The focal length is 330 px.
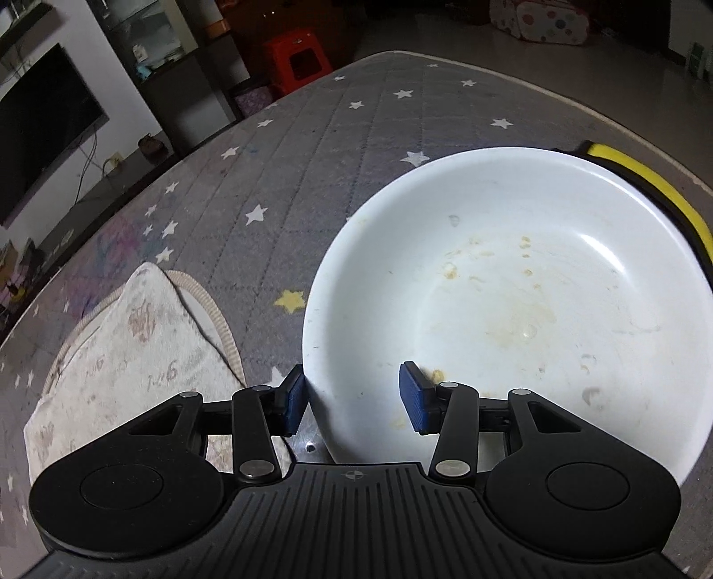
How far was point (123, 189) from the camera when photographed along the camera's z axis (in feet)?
4.458

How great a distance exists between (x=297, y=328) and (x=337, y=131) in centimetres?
23.5

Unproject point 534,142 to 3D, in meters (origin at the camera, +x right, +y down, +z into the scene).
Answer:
(0.169, -0.142, 0.257)

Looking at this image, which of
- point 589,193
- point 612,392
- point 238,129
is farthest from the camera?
point 238,129

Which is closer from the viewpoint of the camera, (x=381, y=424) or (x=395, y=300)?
(x=381, y=424)

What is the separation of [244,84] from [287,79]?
0.268 m

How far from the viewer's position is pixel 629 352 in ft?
0.423

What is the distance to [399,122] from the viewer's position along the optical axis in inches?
12.52

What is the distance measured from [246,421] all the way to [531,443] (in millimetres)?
74

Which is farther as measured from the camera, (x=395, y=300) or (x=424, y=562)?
(x=395, y=300)

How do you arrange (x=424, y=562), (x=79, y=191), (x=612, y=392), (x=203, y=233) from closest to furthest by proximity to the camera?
(x=424, y=562), (x=612, y=392), (x=203, y=233), (x=79, y=191)

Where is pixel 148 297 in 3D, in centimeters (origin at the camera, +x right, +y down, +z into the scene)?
(-19.1, 0.5, 26.6)

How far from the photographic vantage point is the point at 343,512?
0.049 metres

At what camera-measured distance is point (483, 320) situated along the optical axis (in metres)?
0.165

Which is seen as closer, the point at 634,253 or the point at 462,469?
the point at 462,469

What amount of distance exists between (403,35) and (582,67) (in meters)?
1.658

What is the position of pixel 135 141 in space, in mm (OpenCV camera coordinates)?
(-1382, -951, 1604)

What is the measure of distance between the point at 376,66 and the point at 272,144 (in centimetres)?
23.8

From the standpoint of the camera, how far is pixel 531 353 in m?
0.149

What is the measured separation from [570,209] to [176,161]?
175.6 cm

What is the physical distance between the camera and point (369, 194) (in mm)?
263

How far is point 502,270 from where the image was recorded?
0.174m

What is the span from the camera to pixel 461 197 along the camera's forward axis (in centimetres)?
18.5
